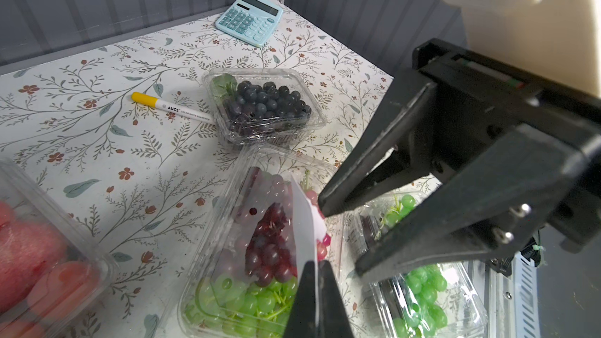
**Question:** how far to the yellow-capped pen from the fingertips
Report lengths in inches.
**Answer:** 15.3

